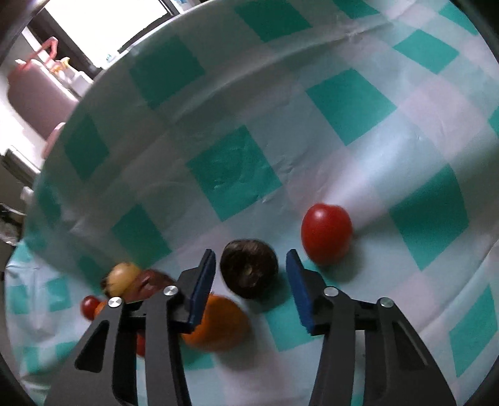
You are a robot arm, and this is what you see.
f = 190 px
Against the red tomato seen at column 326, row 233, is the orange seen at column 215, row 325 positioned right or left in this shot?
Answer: left
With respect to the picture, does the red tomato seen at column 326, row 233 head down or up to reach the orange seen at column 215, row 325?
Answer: down
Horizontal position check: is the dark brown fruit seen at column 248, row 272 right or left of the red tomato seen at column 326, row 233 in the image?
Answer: left
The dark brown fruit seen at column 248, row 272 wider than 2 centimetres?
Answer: yep
